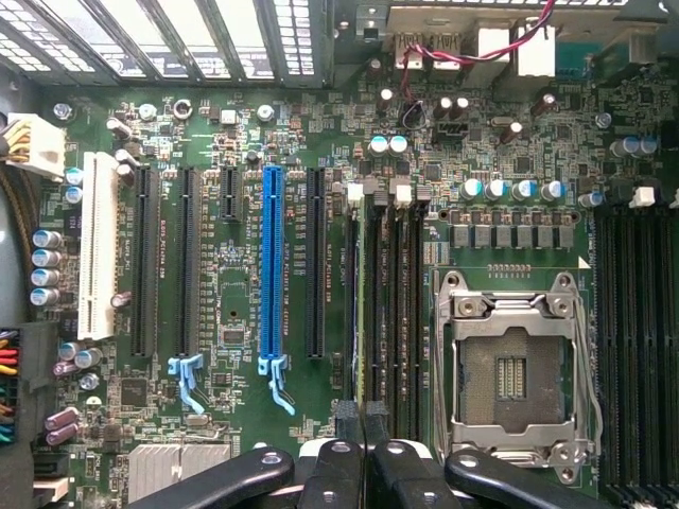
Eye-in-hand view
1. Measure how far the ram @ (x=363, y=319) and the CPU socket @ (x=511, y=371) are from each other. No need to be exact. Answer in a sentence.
A string stretched from the ram @ (x=363, y=319) to the CPU socket @ (x=511, y=371) would measure 8 cm.
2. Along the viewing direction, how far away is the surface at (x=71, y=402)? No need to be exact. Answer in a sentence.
Along the camera's viewing axis, the surface at (x=71, y=402) is 20 cm out.
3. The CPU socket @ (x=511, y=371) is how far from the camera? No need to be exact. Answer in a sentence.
The CPU socket @ (x=511, y=371) sits 20 cm from the camera.
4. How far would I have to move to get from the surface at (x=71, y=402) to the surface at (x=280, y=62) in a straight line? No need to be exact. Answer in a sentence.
The 3D distance between the surface at (x=71, y=402) and the surface at (x=280, y=62) comes to 19 cm.
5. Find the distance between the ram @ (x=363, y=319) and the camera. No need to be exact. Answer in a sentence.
The depth at the ram @ (x=363, y=319) is 20 cm.
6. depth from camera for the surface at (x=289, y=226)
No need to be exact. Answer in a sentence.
From where the picture was taken, the surface at (x=289, y=226) is about 21 cm away.
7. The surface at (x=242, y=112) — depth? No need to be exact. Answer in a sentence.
The surface at (x=242, y=112) appears at a camera distance of 21 cm.
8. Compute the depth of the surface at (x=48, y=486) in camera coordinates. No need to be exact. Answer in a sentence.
The camera is separated from the surface at (x=48, y=486) by 19 cm.
